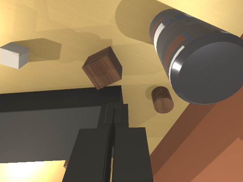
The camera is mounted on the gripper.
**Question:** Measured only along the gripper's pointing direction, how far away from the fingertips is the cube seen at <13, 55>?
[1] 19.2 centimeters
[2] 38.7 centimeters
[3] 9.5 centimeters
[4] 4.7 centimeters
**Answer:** [3] 9.5 centimeters

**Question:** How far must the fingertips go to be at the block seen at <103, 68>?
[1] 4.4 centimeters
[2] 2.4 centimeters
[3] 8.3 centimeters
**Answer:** [3] 8.3 centimeters

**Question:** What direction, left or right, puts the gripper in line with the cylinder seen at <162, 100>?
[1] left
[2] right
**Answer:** [2] right

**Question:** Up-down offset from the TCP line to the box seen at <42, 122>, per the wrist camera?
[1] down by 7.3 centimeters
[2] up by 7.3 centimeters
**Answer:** [1] down by 7.3 centimeters

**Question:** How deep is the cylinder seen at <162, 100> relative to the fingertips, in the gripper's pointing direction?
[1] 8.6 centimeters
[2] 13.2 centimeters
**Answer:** [1] 8.6 centimeters

